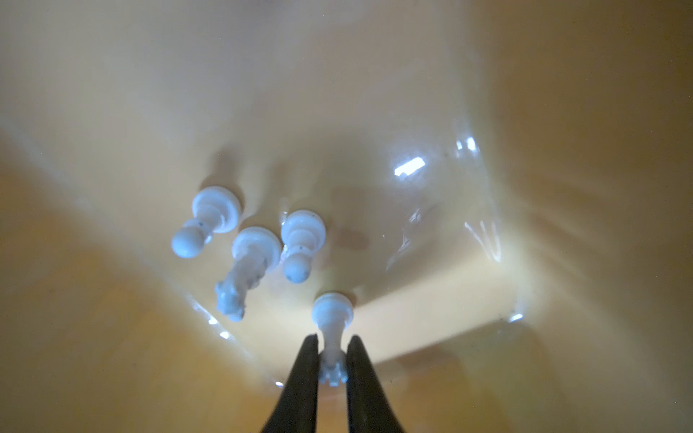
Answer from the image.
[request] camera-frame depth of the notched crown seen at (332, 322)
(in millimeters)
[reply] 94 millimetres
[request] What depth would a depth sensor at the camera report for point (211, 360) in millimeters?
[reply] 113 millimetres
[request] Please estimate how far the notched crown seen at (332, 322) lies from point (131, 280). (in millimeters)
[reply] 81 millimetres
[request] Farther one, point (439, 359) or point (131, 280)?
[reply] point (439, 359)
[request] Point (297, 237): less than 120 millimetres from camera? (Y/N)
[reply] Y
